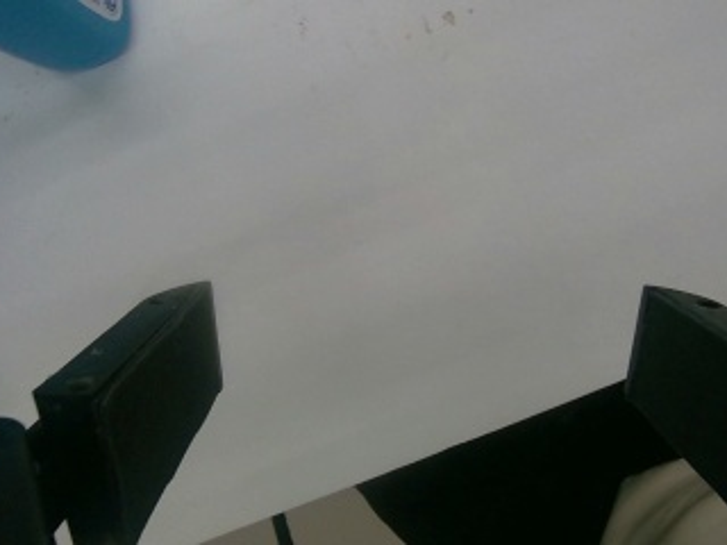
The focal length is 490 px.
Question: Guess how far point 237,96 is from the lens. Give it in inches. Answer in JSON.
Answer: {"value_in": 9.2}

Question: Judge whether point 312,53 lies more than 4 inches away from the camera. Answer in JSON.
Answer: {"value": true}

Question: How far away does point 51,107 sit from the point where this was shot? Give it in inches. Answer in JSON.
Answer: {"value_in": 9.3}

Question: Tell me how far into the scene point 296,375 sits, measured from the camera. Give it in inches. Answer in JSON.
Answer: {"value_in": 10.0}

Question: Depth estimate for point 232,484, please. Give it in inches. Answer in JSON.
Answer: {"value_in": 10.4}

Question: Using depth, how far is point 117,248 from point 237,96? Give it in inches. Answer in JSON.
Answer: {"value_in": 3.8}

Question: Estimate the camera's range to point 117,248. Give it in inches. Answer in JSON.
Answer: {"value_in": 9.6}

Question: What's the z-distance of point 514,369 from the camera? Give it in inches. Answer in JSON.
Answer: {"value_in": 10.0}

